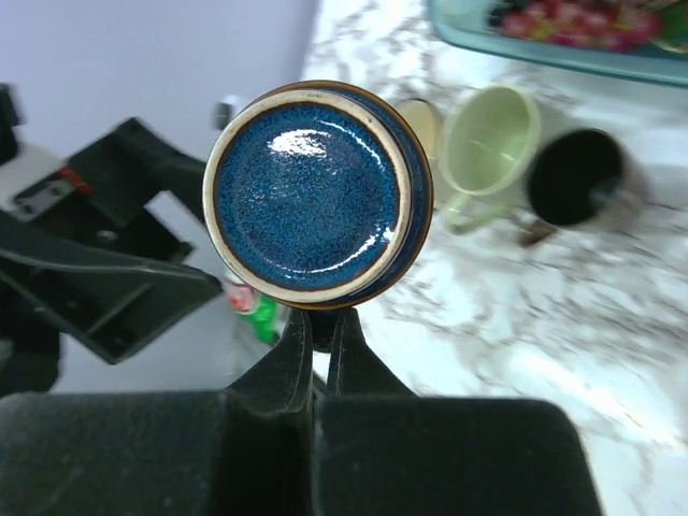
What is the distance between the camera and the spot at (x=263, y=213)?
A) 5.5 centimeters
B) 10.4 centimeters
B) 10.4 centimeters
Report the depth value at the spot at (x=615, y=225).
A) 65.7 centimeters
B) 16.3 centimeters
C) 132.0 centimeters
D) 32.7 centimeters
D) 32.7 centimeters
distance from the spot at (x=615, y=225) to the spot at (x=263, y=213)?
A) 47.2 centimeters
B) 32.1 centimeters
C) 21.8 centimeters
B) 32.1 centimeters
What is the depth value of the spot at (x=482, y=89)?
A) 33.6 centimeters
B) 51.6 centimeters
A) 33.6 centimeters
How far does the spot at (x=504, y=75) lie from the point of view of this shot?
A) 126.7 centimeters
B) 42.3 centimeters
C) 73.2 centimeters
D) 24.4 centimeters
B) 42.3 centimeters
